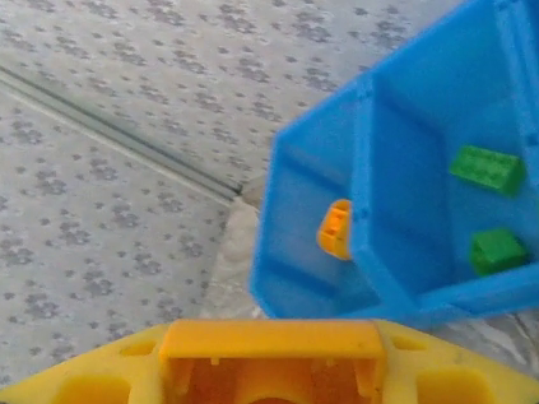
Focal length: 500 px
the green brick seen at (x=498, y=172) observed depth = 0.429 m.
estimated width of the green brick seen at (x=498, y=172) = 0.033 m.
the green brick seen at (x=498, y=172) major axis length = 0.063 m.
